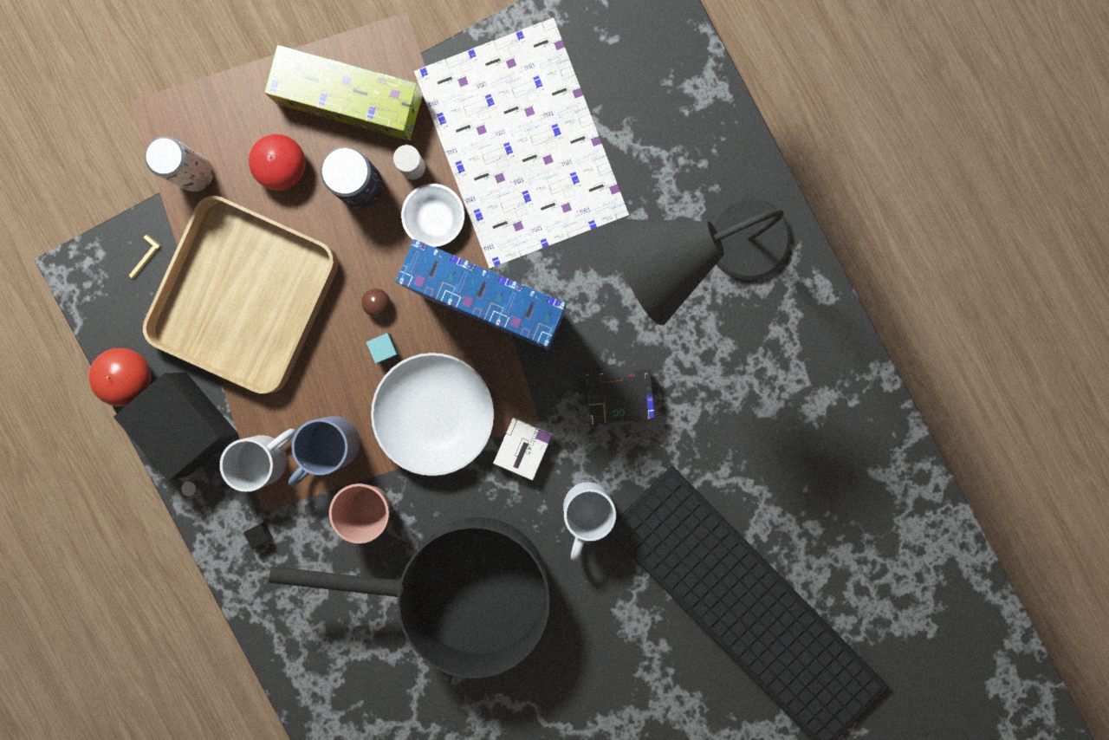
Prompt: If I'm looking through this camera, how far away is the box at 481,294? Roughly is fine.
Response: 1.4 meters or so.

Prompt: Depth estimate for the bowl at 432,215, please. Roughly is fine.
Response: The depth is 1.7 meters.

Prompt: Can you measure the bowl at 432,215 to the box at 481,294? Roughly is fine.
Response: About 0.3 meters apart.

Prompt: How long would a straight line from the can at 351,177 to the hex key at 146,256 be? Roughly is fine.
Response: Approximately 0.3 meters.

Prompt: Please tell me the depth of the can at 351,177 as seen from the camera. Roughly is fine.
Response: The depth is 1.5 meters.

